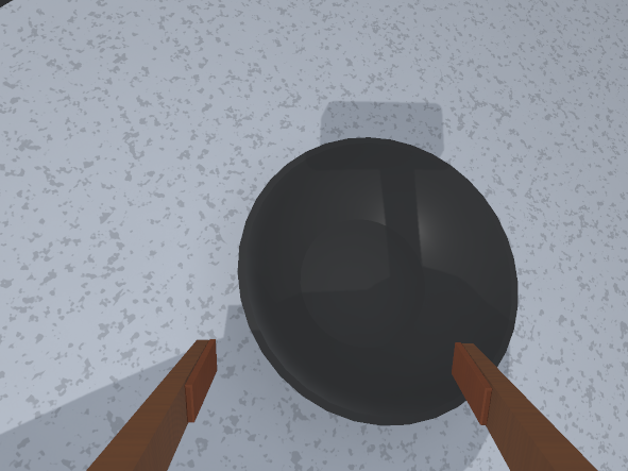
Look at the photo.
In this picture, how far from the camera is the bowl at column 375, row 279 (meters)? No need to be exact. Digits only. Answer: 0.19
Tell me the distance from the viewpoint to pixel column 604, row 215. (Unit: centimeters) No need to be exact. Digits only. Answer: 23
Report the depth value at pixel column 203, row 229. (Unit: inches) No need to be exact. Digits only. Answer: 7
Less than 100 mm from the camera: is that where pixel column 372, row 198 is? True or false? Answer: false
